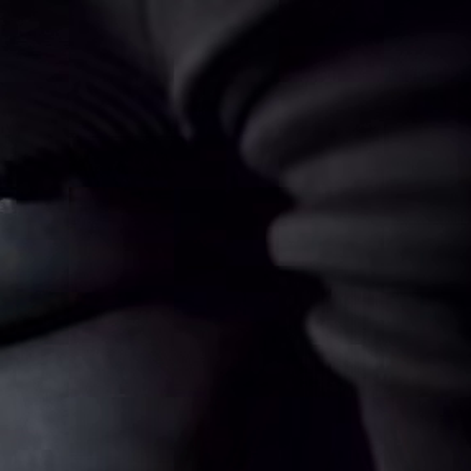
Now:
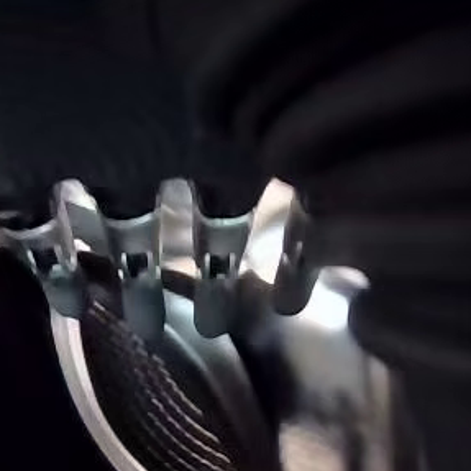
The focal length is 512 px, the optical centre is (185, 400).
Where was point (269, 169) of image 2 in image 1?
on the gripper
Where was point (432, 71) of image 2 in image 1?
on the gripper
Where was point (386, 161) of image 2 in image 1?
on the gripper
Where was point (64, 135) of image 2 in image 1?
on the gripper
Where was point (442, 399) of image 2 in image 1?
on the gripper
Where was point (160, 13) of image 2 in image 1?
on the gripper
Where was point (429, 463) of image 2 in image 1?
on the gripper
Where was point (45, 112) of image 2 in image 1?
on the gripper
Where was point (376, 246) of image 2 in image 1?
on the gripper
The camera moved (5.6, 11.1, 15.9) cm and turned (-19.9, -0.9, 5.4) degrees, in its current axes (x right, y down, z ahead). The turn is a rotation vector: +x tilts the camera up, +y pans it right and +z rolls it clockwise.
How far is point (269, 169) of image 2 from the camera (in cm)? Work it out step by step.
Same point in image 1: it moves with the camera, so can't triangulate
Depth ≈ 7.3 cm
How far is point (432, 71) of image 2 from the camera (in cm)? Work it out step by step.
Same point in image 1: it moves with the camera, so can't triangulate
Depth ≈ 5.1 cm
